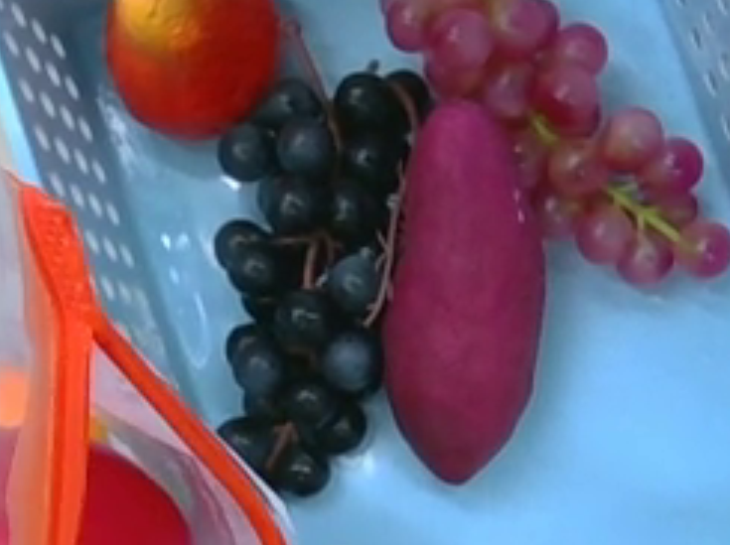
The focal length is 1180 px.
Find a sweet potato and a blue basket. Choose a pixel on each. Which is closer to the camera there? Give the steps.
Sweet potato: pixel (466, 284), depth: about 34.0 cm
Blue basket: pixel (725, 543), depth: about 38.2 cm
Depths: 34.0 < 38.2
Answer: sweet potato
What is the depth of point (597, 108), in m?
0.35
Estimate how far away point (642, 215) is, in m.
0.36
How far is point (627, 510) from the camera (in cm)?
38.6
